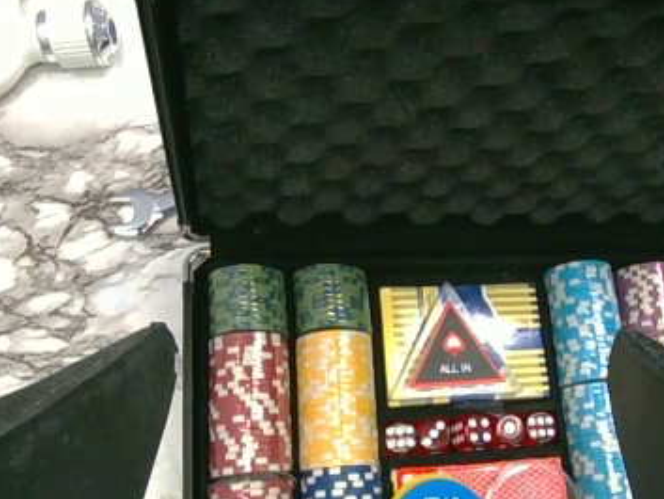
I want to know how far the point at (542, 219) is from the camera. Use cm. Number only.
40.6
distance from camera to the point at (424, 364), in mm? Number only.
384
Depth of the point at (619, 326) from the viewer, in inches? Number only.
15.6
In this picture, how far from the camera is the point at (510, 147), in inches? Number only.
13.4
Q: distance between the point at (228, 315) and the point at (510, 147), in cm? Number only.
16.1
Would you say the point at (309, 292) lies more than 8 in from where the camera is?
yes
